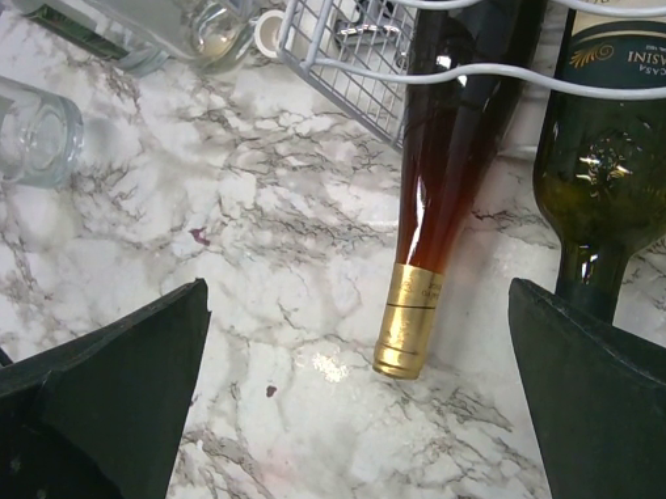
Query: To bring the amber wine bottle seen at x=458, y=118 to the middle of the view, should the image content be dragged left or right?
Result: left
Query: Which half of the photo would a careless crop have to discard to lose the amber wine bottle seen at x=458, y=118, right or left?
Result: right
